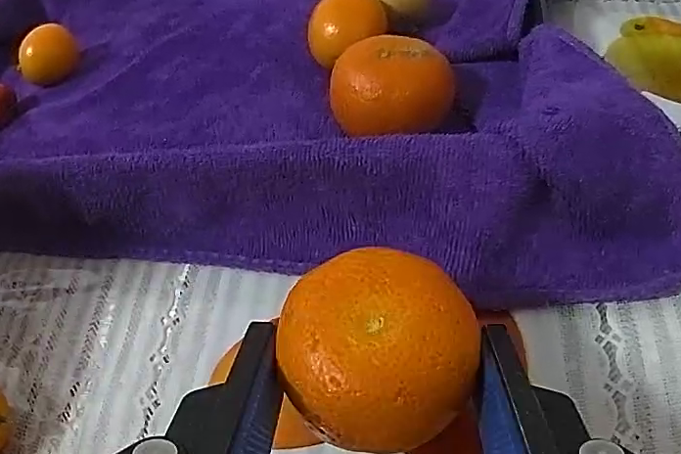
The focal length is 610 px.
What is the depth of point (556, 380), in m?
0.138
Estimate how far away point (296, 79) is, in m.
0.240
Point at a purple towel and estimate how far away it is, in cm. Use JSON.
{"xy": [548, 185], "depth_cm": 14.6}
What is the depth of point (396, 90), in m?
0.186
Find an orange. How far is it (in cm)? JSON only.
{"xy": [379, 340], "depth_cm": 10.0}
